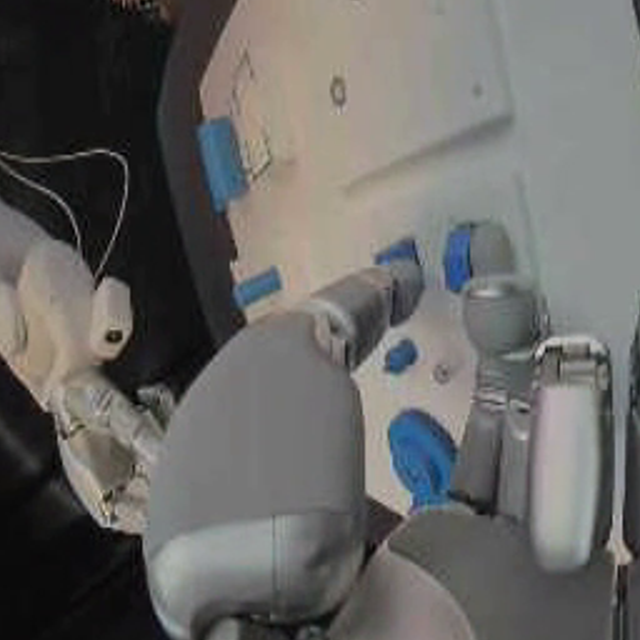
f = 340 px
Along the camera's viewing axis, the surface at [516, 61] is ten centimetres out.
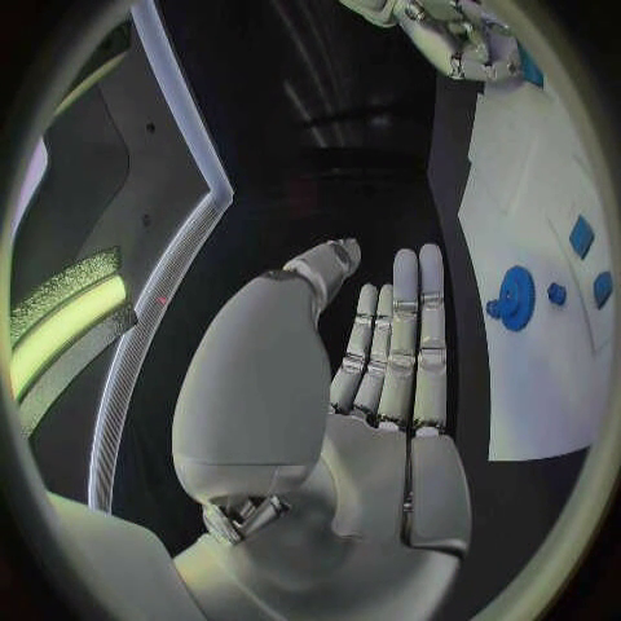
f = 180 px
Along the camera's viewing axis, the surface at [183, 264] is one hundred eighteen centimetres out.
